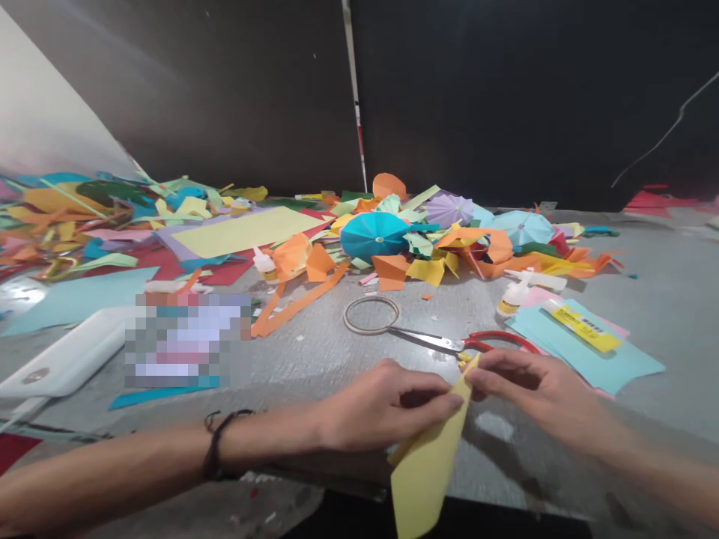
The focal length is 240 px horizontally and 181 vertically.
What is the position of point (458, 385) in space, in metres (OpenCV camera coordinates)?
(0.092, 0.142, 0.215)

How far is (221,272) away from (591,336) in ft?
2.06

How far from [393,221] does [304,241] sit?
0.564 feet

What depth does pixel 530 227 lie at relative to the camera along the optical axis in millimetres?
472

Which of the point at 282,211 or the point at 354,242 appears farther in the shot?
the point at 282,211

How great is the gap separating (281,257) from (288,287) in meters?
0.08

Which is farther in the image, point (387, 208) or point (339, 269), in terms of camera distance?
point (387, 208)

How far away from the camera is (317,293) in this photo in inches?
17.34

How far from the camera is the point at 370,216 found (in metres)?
0.46

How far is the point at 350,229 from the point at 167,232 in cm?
49.8

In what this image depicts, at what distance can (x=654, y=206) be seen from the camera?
65.6 cm

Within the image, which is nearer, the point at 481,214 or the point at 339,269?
the point at 339,269

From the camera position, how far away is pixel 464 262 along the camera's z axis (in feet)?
1.57

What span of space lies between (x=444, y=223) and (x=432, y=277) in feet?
0.67

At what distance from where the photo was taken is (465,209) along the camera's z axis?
21.05 inches

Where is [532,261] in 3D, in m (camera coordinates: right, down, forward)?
(0.334, -0.020, 0.426)

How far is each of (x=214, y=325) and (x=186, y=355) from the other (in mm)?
54

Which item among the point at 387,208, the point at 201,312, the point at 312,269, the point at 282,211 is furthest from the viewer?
the point at 282,211

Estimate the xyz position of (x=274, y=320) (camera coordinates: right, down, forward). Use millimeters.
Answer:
(-127, 103, 395)

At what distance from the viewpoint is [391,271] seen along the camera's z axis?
0.44 m

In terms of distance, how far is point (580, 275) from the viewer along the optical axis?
412mm

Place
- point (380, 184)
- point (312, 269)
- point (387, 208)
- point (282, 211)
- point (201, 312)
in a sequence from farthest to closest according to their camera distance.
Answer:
point (282, 211) → point (380, 184) → point (387, 208) → point (312, 269) → point (201, 312)

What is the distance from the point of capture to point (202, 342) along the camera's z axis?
37.4cm
